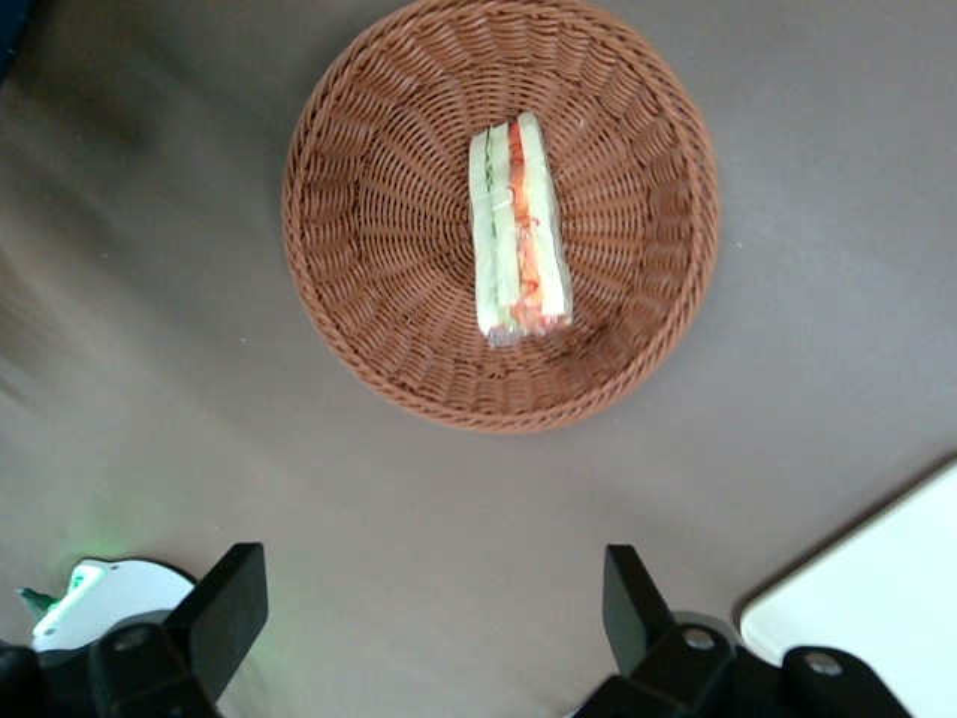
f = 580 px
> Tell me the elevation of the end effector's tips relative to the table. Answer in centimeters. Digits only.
31.7
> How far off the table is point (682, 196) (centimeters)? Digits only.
4.7
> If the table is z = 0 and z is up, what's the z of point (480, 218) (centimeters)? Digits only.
8.4
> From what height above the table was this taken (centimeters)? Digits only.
44.7
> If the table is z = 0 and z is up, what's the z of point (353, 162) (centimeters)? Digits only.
1.8
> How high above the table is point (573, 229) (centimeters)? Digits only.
2.3
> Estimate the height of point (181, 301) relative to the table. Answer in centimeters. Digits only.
0.0
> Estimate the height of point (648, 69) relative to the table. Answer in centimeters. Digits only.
5.4
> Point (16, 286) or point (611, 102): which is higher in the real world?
point (611, 102)
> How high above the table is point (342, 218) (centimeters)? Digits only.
2.1
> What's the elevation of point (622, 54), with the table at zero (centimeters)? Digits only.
5.6
